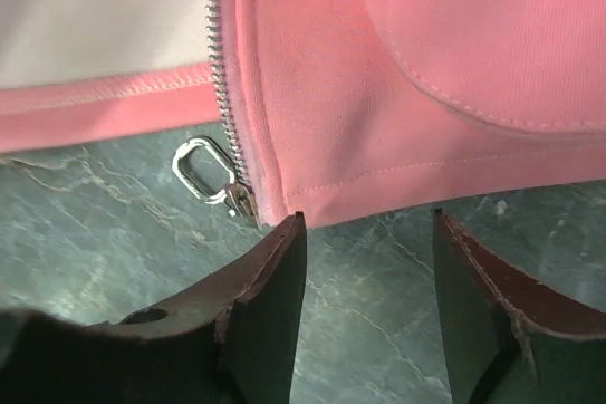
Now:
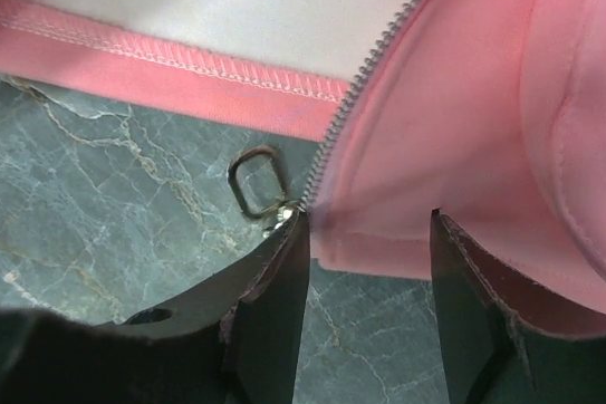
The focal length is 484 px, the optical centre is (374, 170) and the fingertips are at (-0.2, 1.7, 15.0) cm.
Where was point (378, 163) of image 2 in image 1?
[284, 117]
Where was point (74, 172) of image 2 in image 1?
[63, 218]
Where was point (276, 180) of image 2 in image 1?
[222, 167]
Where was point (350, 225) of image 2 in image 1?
[290, 185]
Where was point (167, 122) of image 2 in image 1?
[115, 149]
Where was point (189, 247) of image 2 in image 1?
[168, 252]
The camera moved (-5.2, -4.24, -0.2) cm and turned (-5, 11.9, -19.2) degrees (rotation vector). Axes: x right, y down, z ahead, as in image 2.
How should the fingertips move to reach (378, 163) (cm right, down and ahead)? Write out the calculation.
In image 1: (284, 117)
Lens distortion: small
Corrected for the turn = (284, 117) rotated by (5, -11.9, 19.2) degrees = (206, 24)
Shift in x = 206 - 378 = -172 px
Pixels from centre = 206 - 374 = -168 px
Depth = (focal length * move right - pixels from centre * move ahead) / shift = (484 * (-5.2) - (-168) * (-0.2)) / (-172) = (-2516.8 - 33.6) / (-172) = -2550.4 / (-172) = 14.8 cm
Right of the camera = (x - centre x) * depth / focal length = (378 - 374) * 14.8 / 484 = 0.1 cm
Down from the camera = (y - centre y) * depth / focal length = (163 - 170) * 14.8 / 484 = -0.2 cm
From the fingertips = (right, down, depth) - fingertips = (0.1, -0.2, 14.8) - (-0.2, 1.7, 15.0) = (0.3, -1.9, -0.2) cm
Is that point where the fingertips would close? maybe
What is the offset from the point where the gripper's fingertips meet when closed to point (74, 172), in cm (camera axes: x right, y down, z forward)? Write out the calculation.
In image 1: (63, 218)
Lens distortion: small
Corrected for the turn = (63, 218) rotated by (5, -11.9, 19.2) degrees = (-95, 38)
Shift in x = -95 - 74 = -169 px
Pixels from centre = -95 - 374 = -469 px
Depth = (focal length * move right - pixels from centre * move ahead) / shift = (484 * (-5.2) - (-469) * (-0.2)) / (-169) = (-2516.8 - 93.8) / (-169) = -2610.6 / (-169) = 15.4 cm
Right of the camera: about -9.7 cm
Down from the camera: about 0.1 cm
From the fingertips = (right, down, depth) - fingertips = (-9.7, 0.1, 15.4) - (-0.2, 1.7, 15.0) = (-9.5, -1.6, 0.4) cm
Is that point where the fingertips would close? no
